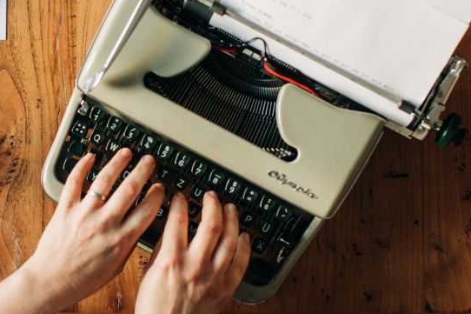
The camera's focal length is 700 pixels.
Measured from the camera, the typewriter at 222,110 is 636 millimetres away.
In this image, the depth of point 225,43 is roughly 624 millimetres.
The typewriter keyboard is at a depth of 664 millimetres.
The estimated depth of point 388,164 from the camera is 716 millimetres.
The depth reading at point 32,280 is 651 millimetres.
